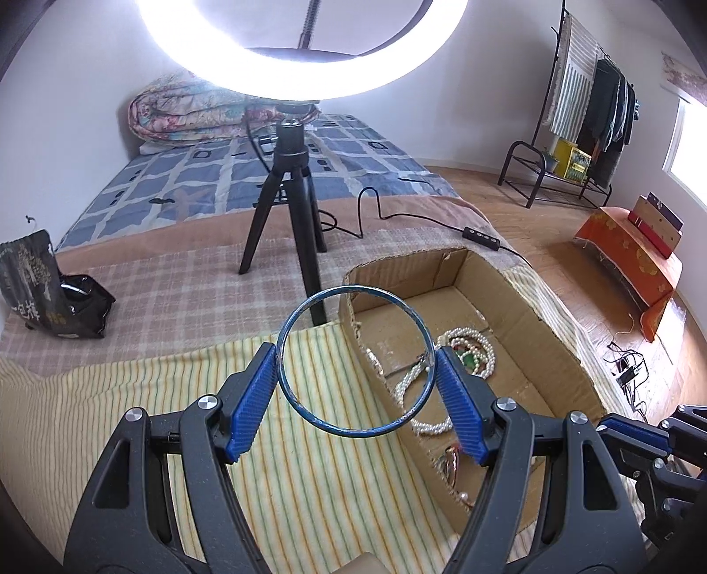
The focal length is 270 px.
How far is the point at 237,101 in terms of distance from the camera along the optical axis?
73.9 cm

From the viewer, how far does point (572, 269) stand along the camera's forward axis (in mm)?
1029

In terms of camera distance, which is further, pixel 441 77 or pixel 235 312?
pixel 441 77

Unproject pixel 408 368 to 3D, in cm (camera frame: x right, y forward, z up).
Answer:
(5.1, 24.3, -8.5)

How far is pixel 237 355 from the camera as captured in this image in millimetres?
233

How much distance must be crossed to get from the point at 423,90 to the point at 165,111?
4.533 feet

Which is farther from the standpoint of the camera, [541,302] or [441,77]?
[441,77]

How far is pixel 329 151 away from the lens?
74.6cm

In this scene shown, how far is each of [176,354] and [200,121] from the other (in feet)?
2.878

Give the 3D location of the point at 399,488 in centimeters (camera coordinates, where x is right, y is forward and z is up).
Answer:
(3.5, 16.4, -16.4)

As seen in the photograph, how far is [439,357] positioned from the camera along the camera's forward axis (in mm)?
110

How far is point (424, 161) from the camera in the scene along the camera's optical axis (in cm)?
167.6

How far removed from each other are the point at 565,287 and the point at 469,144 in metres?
1.226

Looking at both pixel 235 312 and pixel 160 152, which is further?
pixel 160 152

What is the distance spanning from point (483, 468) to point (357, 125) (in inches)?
49.49

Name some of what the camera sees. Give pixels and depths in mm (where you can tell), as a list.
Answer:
- black bag (48, 287)
- thin blue bangle (309, 413)
- cardboard box (548, 340): 217 mm
- striped cloth (309, 485): 160 mm
- black tripod (302, 220): 239 mm

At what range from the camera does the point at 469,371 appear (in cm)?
24.1

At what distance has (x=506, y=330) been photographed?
265 mm
